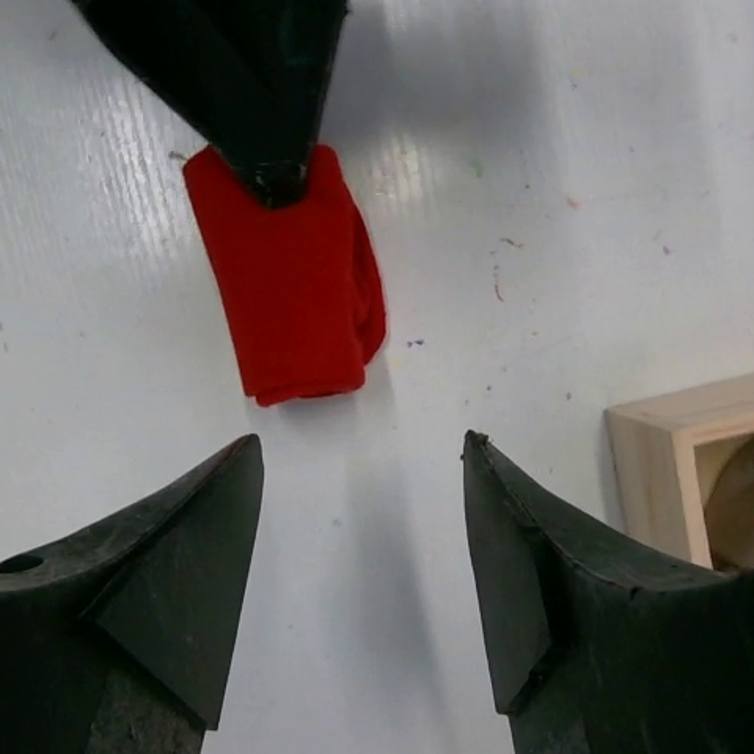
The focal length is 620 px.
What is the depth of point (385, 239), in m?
0.229
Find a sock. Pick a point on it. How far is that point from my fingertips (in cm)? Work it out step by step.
Where the fingertips would meet: pixel (359, 450), depth ≈ 14.9 cm
Sock: pixel (297, 275), depth ≈ 19.8 cm
Ahead = object depth - fingertip depth = 19.8 - 14.9 = 4.9 cm
Right of the fingertips ≈ -2.2 cm
Down from the fingertips ≈ -5.0 cm
Total distance = sqrt(ahead^2 + right^2 + down^2) = sqrt(4.9^2 + (-2.2)^2 + (-5.0)^2) = 7.3 cm
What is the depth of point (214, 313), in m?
0.228
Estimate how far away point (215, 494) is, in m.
0.111
